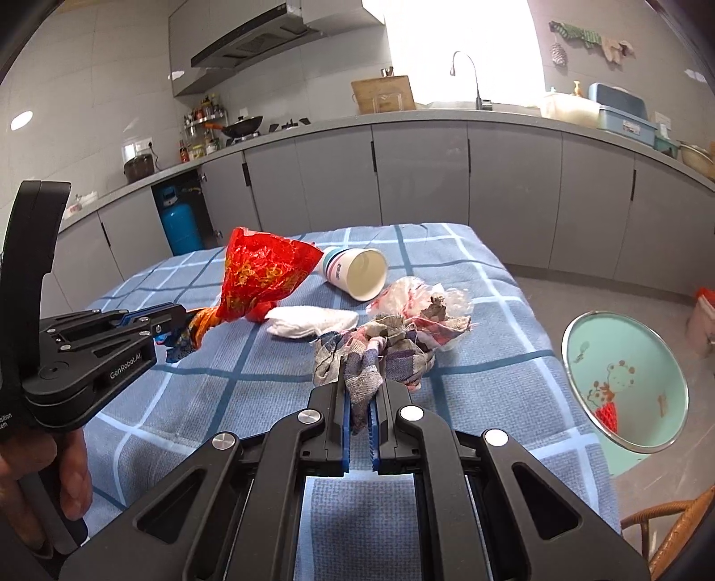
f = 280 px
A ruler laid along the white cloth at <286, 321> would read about 11cm.
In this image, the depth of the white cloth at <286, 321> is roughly 31cm.
